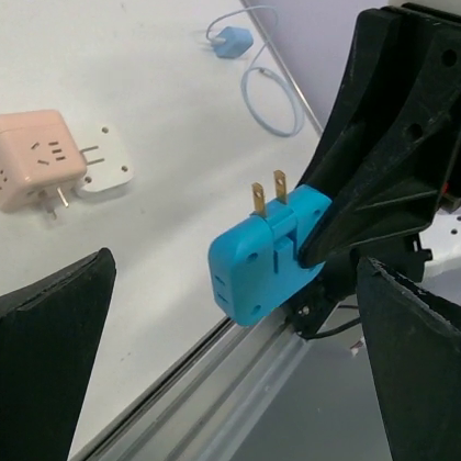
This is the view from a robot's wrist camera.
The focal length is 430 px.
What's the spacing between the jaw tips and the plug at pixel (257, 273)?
It's 4.5 cm.

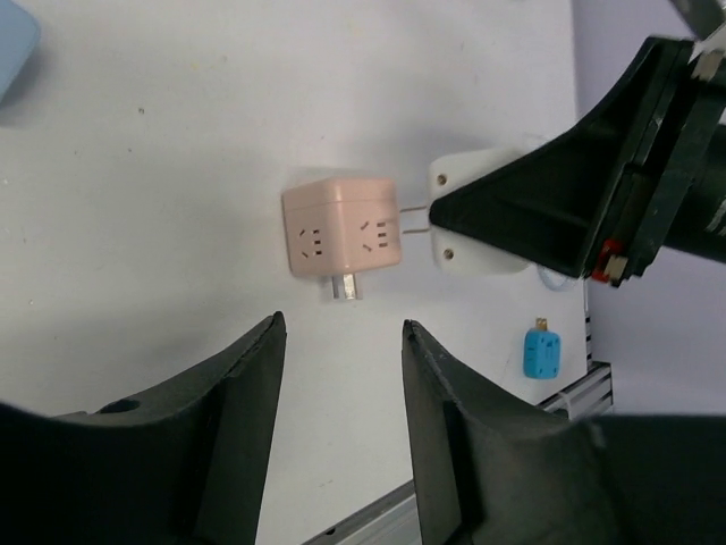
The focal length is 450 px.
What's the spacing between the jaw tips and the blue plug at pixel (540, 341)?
It's 43.3 cm.

